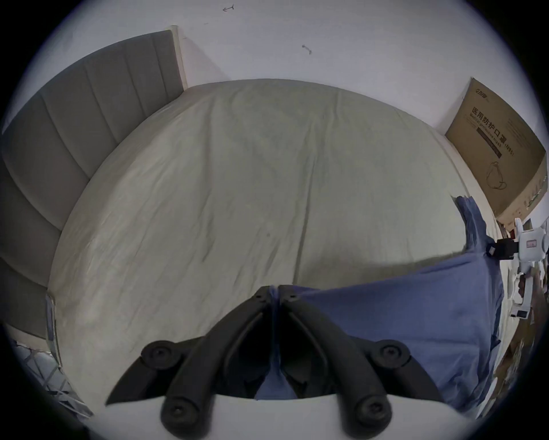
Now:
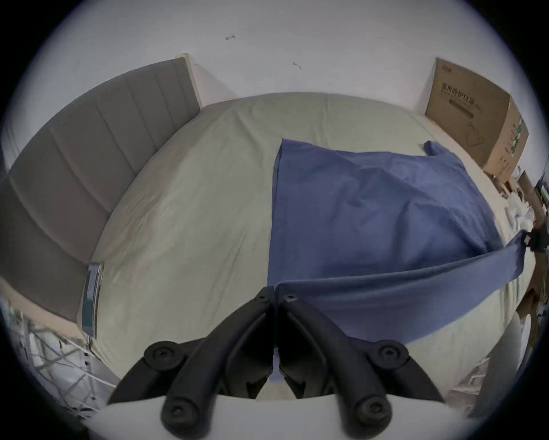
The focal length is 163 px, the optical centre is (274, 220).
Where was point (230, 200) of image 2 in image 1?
[152, 271]
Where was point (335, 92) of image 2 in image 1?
[349, 89]
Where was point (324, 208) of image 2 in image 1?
hidden
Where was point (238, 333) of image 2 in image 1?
on the gripper
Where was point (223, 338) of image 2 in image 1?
on the gripper
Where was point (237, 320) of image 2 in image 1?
on the gripper
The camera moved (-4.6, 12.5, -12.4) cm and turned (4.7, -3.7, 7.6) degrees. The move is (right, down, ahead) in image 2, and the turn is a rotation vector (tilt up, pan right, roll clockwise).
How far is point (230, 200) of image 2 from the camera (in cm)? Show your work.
Match in image 1: (152, 271)
Lens distortion: too large to triangulate
Estimated depth ≈ 27.5 cm
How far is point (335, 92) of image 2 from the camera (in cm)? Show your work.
Match in image 1: (349, 89)
Lens distortion: too large to triangulate
Estimated depth ≈ 68.8 cm
